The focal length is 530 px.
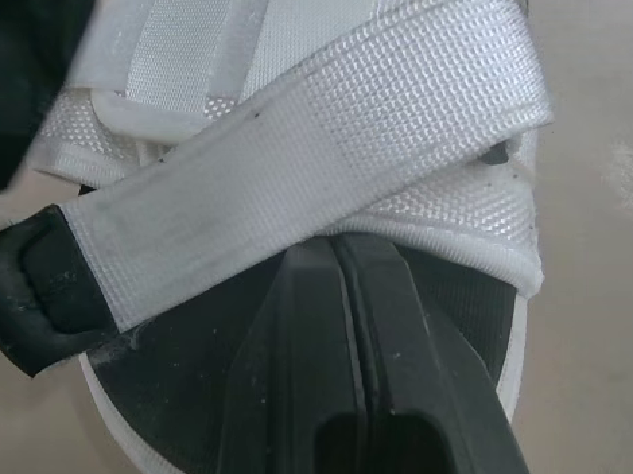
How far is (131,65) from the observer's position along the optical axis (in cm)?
10.0

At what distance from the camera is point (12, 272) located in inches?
3.04

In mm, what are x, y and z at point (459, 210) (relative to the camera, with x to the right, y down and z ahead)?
(23, -4, 86)

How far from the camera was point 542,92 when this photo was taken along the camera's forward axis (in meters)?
0.08

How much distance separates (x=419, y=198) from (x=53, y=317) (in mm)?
60

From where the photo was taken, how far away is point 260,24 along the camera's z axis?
97mm

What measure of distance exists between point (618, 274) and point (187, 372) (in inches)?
3.41

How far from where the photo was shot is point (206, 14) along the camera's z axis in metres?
0.10

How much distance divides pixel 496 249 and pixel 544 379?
29 millimetres

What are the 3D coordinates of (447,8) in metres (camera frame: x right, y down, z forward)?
(0.019, -0.033, 0.077)

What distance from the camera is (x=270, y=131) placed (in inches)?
3.08

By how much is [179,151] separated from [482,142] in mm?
45

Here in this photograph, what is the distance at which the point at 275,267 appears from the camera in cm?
9.2

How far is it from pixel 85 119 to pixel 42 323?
0.140 ft

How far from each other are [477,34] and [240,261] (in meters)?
0.05

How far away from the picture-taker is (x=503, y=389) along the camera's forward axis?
96mm

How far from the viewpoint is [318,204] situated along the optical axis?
0.260ft

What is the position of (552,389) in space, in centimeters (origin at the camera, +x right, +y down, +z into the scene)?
(4.2, 2.7, 9.6)
